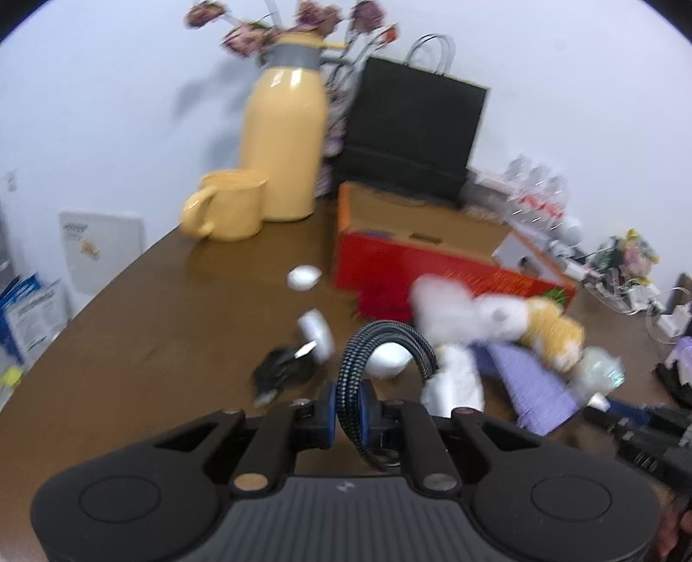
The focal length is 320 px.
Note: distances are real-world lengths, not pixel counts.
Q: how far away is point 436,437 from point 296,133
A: approx 468 mm
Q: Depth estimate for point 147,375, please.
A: Around 208 mm.
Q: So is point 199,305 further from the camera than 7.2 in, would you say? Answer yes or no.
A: yes
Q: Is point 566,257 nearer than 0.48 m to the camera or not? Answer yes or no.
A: no
